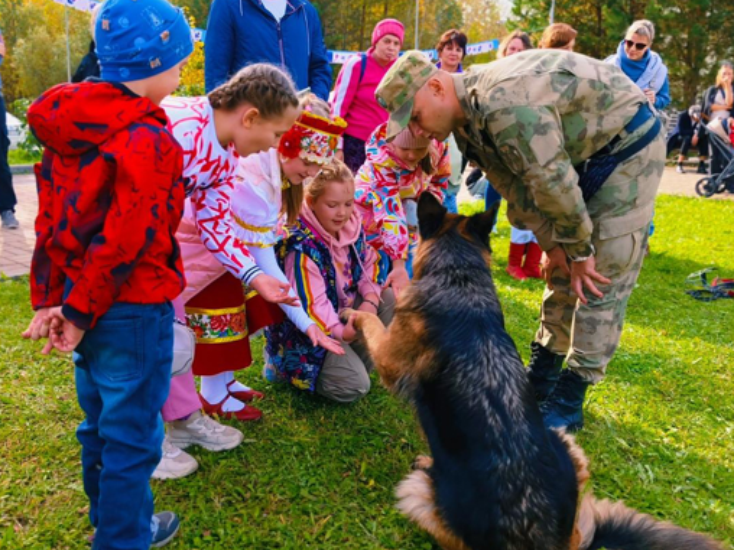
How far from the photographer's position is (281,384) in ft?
13.1

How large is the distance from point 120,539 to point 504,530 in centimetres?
137

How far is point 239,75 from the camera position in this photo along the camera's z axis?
2.58 m

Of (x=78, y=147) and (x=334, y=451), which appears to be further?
(x=334, y=451)

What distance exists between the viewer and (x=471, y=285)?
284 cm

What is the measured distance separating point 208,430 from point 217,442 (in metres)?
0.08

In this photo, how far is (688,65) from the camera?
21987mm

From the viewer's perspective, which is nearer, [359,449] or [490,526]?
[490,526]

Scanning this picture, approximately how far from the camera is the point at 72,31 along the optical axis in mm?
44235

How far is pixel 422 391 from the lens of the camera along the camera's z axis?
8.72 ft

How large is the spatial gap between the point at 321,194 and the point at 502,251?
428 cm

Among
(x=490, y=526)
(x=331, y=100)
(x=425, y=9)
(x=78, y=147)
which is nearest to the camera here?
(x=78, y=147)

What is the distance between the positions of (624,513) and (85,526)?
2296 mm

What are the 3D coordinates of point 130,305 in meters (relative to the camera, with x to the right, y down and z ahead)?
(-0.75, 0.10, 1.97)

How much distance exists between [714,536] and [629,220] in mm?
1526

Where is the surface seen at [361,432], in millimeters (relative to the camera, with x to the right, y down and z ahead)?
(-28, 895, 3515)

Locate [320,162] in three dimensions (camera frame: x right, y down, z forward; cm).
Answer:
(-25, -60, 327)

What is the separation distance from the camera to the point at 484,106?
2726 millimetres

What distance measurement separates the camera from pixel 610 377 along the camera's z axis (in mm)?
4238

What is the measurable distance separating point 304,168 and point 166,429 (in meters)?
1.53

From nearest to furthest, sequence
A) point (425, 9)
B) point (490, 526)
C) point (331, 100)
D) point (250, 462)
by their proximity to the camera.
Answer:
point (490, 526) → point (250, 462) → point (331, 100) → point (425, 9)

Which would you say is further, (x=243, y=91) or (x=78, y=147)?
(x=243, y=91)

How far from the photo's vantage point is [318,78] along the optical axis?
5.44 m
